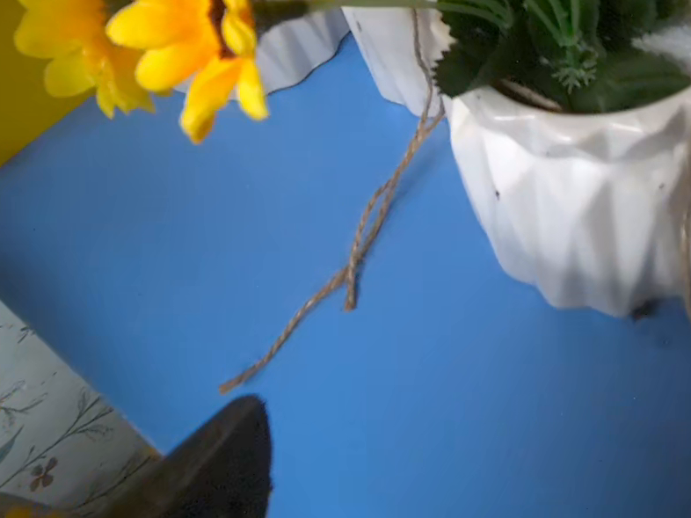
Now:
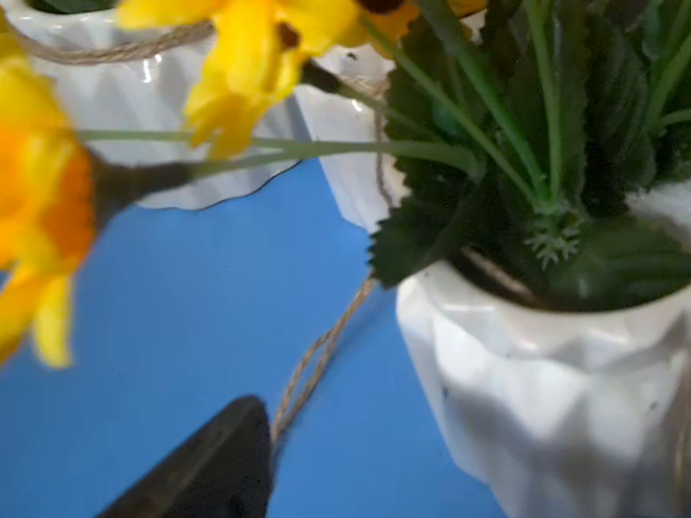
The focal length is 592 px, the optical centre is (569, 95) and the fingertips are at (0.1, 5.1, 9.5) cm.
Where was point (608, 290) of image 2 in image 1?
[622, 103]
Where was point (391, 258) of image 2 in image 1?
[450, 80]
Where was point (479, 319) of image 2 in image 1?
[522, 126]
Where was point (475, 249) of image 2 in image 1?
[512, 80]
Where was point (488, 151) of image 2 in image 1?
out of view
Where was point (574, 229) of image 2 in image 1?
[592, 62]
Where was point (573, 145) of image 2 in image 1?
out of view
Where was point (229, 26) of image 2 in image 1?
out of view
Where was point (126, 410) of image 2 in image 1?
[228, 255]
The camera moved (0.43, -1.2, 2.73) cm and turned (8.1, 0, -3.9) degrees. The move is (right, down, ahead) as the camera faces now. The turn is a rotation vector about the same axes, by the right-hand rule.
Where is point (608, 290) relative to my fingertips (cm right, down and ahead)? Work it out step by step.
In image 1: (622, 103)
Lens distortion: small, but non-square pixels can throw off triangulation
Depth ≈ 11.2 cm
Right of the camera ≈ 0.7 cm
Down from the camera ≈ 3.4 cm
From the fingertips = (right, down, depth) − fingertips = (0.7, 3.4, 11.2) − (0.1, 5.1, 9.5) = (0.6, -1.7, 1.7) cm
Between the fingers? no
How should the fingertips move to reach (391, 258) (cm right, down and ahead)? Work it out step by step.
In image 1: (450, 80)
Lens distortion: small, but non-square pixels can throw off triangulation
Depth ≈ 10.6 cm
Right of the camera ≈ -3.2 cm
Down from the camera ≈ 2.7 cm
From the fingertips = (right, down, depth) − fingertips = (-3.2, 2.7, 10.6) − (0.1, 5.1, 9.5) = (-3.3, -2.4, 1.1) cm
Between the fingers? no
